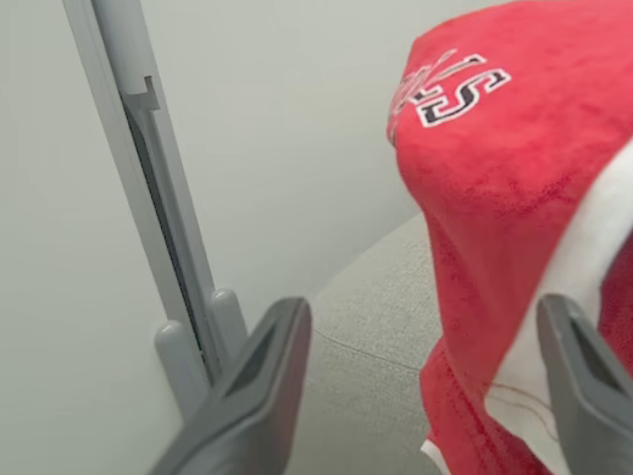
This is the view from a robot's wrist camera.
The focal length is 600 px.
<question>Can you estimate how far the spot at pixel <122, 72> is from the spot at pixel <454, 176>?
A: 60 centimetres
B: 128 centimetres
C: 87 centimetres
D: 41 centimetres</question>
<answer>A</answer>
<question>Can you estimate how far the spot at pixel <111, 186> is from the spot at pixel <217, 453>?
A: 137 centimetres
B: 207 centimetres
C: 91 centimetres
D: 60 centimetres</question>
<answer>D</answer>
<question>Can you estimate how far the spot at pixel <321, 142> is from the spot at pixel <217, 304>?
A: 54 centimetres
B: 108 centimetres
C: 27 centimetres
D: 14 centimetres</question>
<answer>C</answer>
